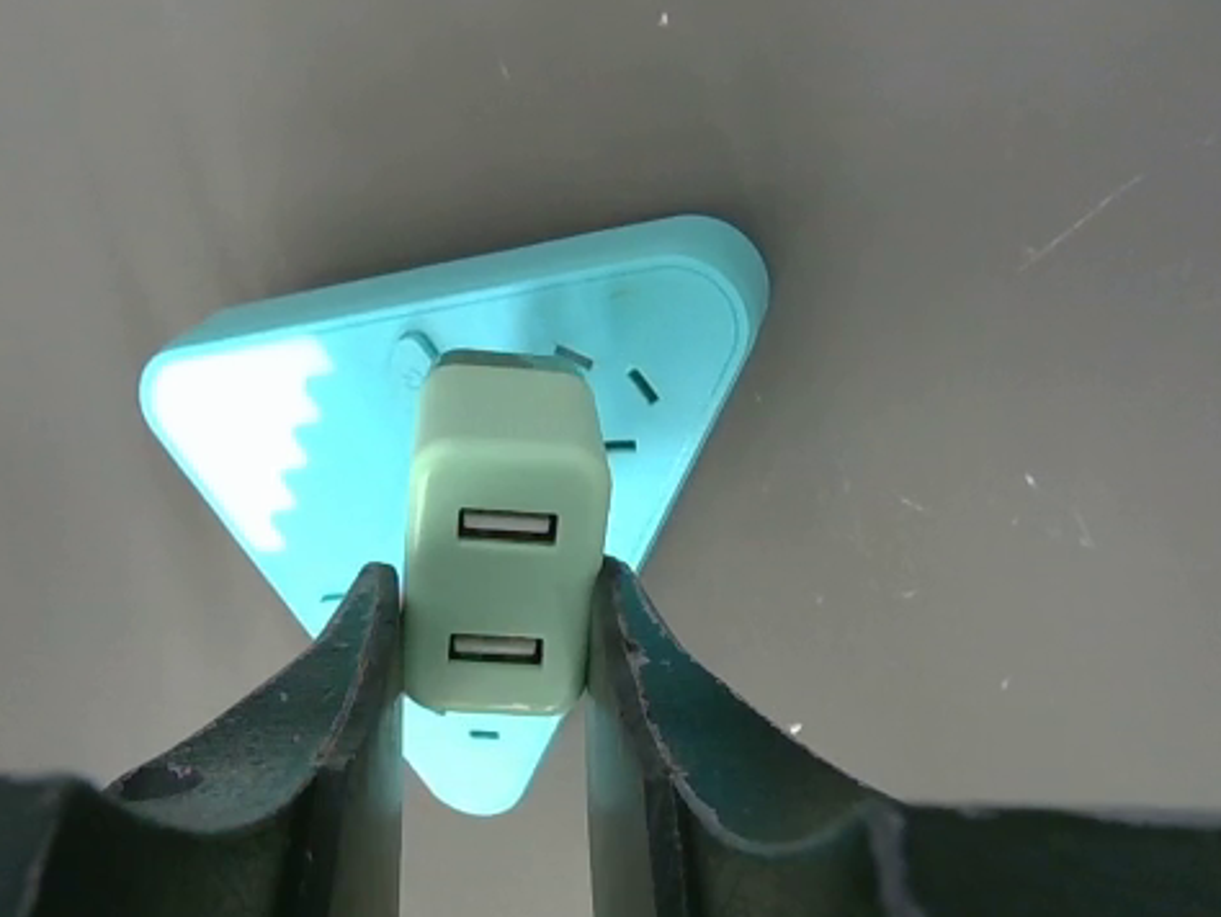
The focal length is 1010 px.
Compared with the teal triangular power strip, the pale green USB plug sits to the right in the photo.
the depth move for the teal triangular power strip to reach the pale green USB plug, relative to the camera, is closer
